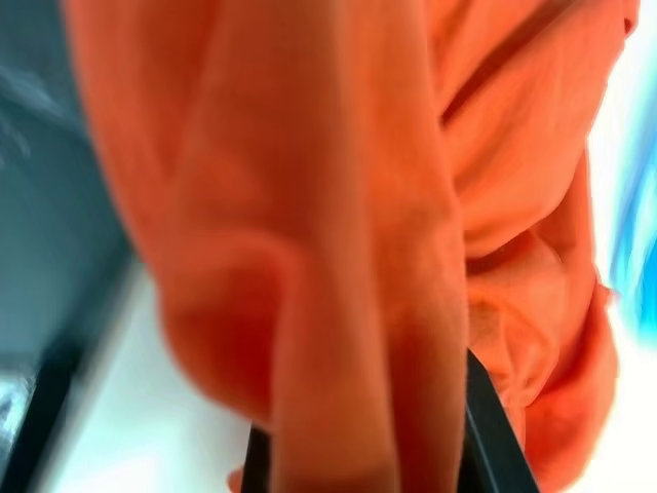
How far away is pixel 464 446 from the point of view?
2.40 inches

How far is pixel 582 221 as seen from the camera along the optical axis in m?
0.145

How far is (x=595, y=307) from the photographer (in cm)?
15.5

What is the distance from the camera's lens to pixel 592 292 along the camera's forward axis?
0.504 feet

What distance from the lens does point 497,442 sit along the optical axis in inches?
2.36

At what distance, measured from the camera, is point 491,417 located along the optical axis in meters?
0.062

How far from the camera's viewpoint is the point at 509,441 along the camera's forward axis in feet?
0.198
